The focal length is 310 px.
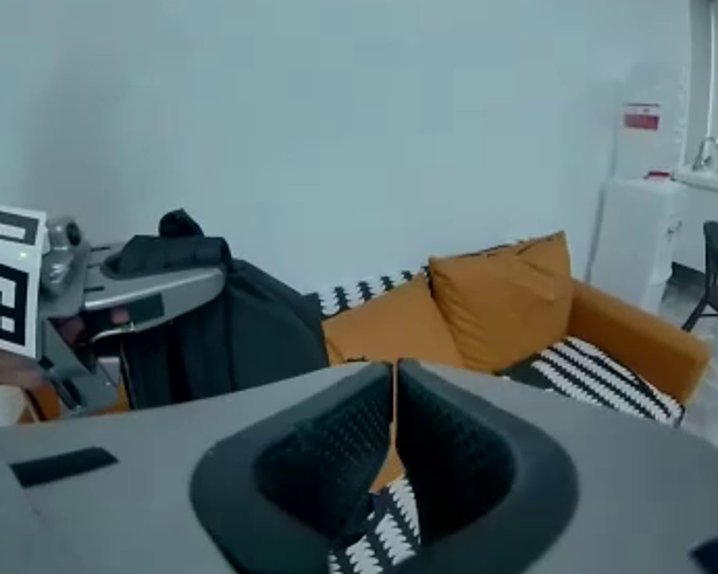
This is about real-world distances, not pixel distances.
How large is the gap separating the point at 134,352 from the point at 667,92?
161.5 centimetres

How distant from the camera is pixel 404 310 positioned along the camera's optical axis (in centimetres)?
76.8

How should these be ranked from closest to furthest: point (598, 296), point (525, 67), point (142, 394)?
1. point (142, 394)
2. point (525, 67)
3. point (598, 296)

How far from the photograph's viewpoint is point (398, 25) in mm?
606

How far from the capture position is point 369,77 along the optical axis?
65.3cm

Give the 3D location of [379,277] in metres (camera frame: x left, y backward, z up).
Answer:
(-0.058, -0.905, 0.025)

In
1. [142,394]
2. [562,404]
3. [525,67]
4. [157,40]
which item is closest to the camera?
[562,404]

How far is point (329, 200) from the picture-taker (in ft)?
2.534

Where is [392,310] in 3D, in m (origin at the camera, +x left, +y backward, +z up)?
(-0.078, -0.765, -0.058)

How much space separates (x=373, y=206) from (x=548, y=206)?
28.75 inches

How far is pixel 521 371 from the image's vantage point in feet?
2.958

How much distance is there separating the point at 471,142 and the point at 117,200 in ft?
3.084

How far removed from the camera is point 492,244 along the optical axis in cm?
102.7

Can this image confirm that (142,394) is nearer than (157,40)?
Yes

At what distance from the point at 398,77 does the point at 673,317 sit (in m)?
2.180

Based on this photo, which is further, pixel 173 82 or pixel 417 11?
pixel 417 11

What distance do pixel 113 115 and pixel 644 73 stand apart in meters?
1.766

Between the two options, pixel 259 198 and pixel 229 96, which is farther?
pixel 259 198

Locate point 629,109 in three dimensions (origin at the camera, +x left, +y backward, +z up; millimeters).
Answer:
(-1127, -890, 676)

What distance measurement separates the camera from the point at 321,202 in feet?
2.523

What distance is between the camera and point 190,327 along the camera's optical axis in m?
0.245

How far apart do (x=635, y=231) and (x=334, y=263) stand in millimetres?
1255

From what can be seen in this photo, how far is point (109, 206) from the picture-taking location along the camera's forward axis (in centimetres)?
61.2
